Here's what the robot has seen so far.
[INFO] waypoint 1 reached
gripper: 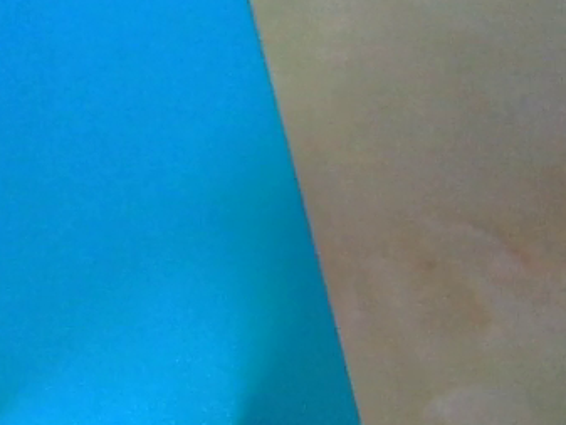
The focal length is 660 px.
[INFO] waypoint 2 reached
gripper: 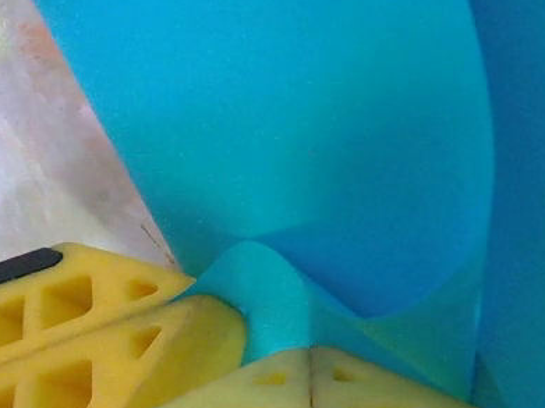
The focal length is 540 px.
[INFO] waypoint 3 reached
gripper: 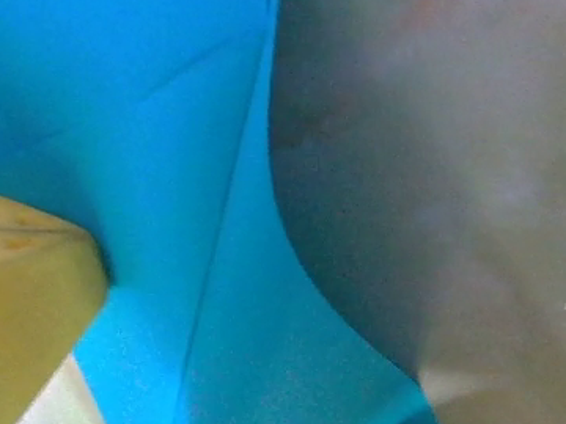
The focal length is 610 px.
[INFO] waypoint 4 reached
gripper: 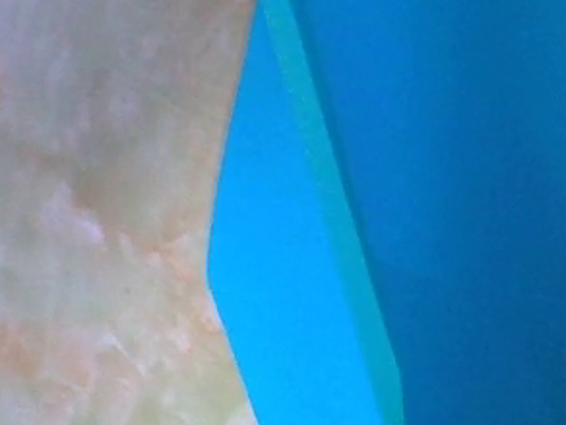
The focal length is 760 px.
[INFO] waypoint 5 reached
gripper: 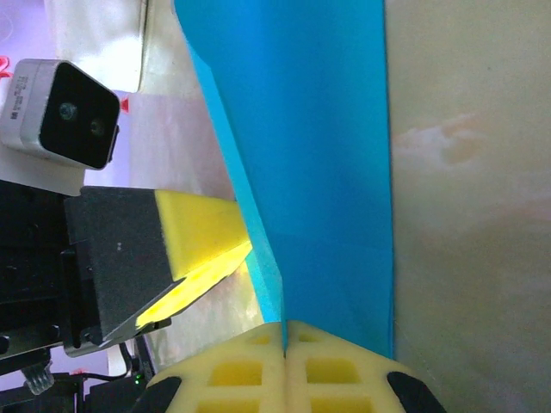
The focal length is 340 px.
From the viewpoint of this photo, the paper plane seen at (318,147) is 95 millimeters away.
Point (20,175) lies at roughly 149 millimeters from the camera.
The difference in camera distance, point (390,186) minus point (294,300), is -21 millimeters.
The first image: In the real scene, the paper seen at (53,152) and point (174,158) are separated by 18 millimeters, point to point.
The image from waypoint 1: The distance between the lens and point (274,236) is 73 millimeters.
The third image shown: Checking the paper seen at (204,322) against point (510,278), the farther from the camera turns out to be the paper seen at (204,322).
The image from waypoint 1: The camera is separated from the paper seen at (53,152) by 82 millimeters.
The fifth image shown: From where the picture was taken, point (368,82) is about 83 millimeters away.
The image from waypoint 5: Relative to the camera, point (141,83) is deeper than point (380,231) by 329 millimeters.
